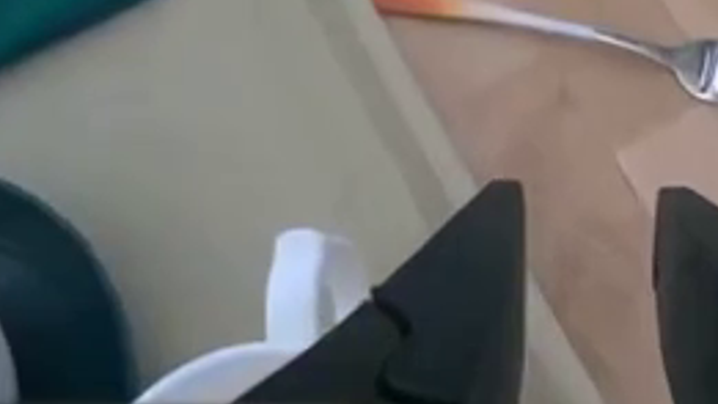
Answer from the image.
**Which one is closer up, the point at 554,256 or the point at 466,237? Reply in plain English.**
Out of the point at 554,256 and the point at 466,237, closest to the camera is the point at 466,237.

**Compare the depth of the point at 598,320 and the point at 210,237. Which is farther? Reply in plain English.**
Comparing the point at 210,237 and the point at 598,320, the more distant object is the point at 210,237.

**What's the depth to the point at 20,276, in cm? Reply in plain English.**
Along the camera's viewing axis, the point at 20,276 is 34.0cm out.

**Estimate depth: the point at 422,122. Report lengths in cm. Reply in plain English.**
In camera coordinates, the point at 422,122 has a depth of 31.1cm.

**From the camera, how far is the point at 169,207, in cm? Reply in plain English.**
The depth at the point at 169,207 is 34.4cm.

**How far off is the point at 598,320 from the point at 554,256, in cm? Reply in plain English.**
The vector from the point at 554,256 to the point at 598,320 has a length of 2.6cm.

